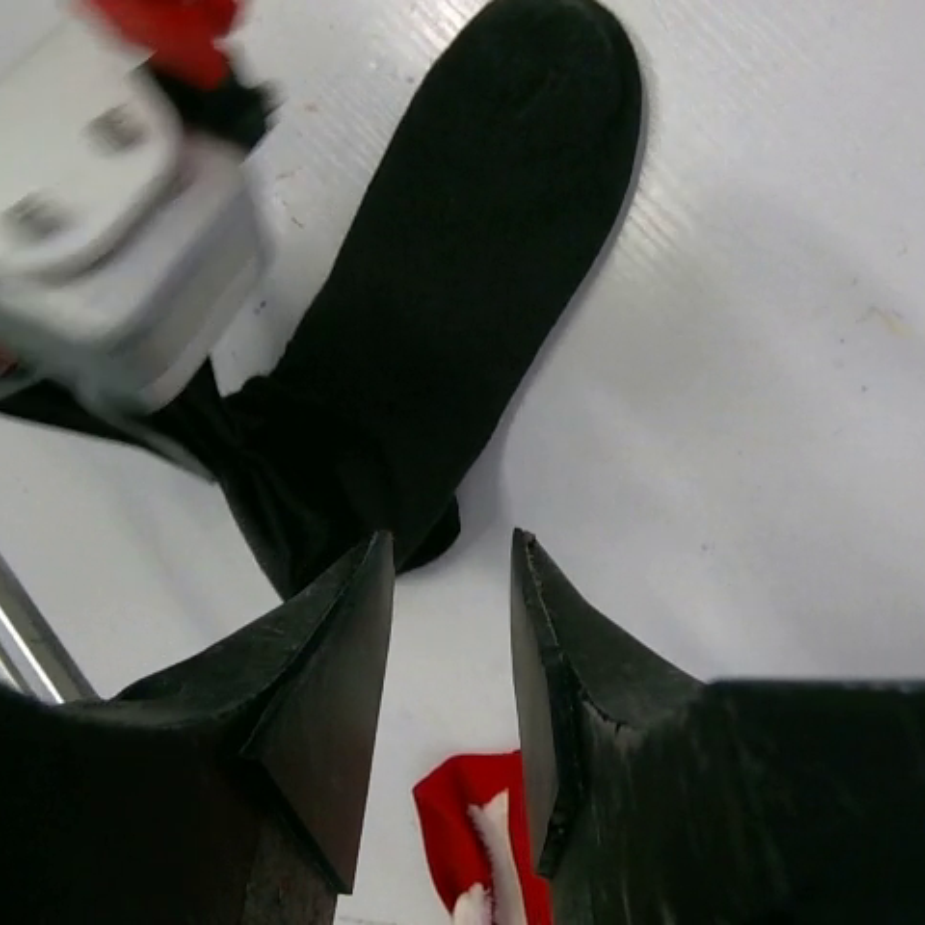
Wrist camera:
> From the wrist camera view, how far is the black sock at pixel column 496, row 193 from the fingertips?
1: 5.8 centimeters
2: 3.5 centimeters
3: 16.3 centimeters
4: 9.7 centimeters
3: 16.3 centimeters
